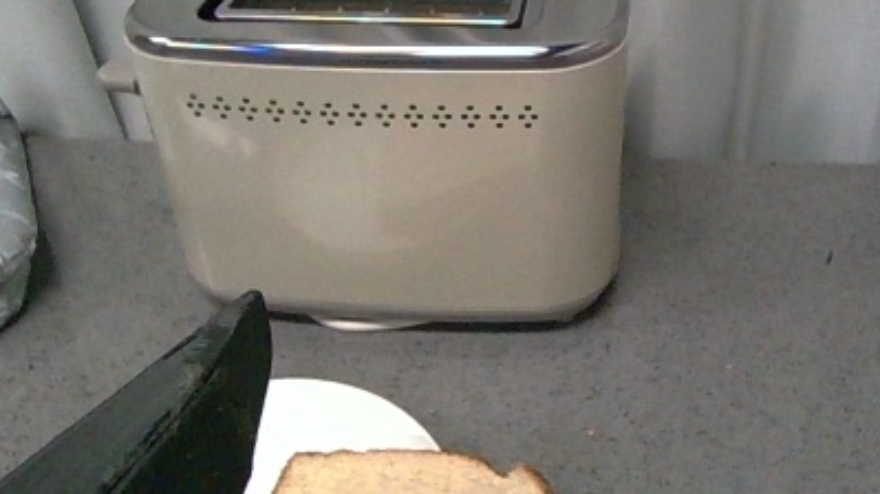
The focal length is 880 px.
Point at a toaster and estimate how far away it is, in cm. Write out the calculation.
Pixel: (387, 109)
Opposite edges: (151, 125), (620, 134)
Apparent span = √((620 - 151)² + (134 - 125)²) = 469 px
True span ≈ 23.3 cm
Depth = focal length × true span / apparent span = 880 × 23.3 / 469 = 43.7 cm
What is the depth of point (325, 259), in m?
0.46
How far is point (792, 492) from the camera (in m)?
0.40
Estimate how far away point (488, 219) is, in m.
0.44
